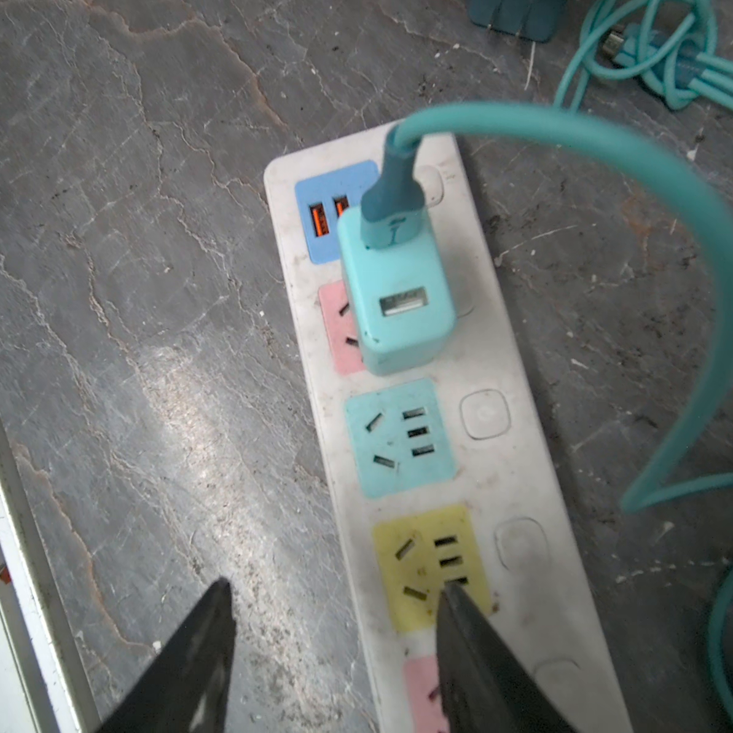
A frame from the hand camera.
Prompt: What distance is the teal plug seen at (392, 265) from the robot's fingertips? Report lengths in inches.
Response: Distance is 3.1 inches.

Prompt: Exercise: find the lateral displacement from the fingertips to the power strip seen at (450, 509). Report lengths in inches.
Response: That's 1.6 inches right.

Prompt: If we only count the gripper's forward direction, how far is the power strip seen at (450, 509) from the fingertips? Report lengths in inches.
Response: Close to 1.7 inches.

